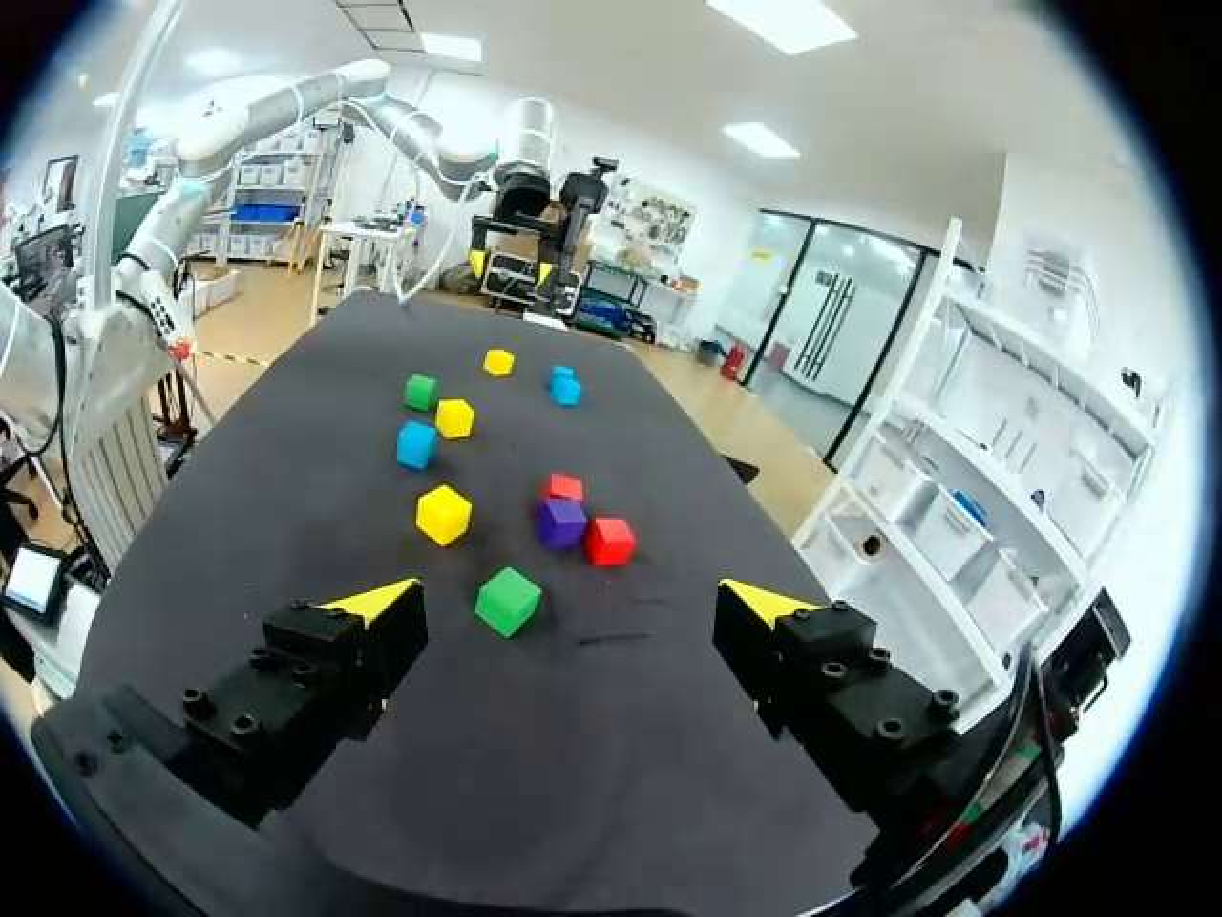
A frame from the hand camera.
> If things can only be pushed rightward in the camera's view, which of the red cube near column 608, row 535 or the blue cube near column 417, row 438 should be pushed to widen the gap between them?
The red cube
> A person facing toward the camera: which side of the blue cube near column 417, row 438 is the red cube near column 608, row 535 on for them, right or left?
Left
